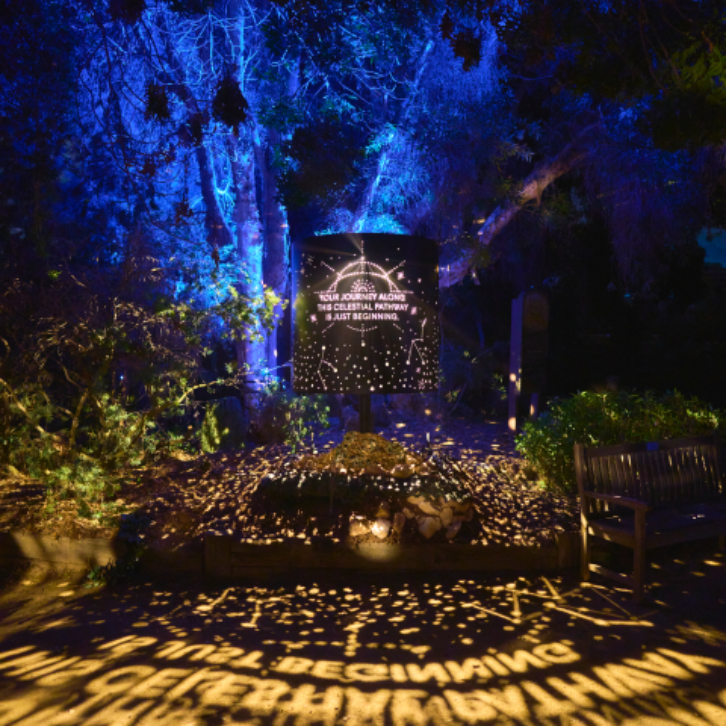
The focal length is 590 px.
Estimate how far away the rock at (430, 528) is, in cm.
490.6
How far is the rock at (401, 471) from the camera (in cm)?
540.2
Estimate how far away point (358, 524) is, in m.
4.922
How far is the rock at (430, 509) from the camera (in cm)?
501.6
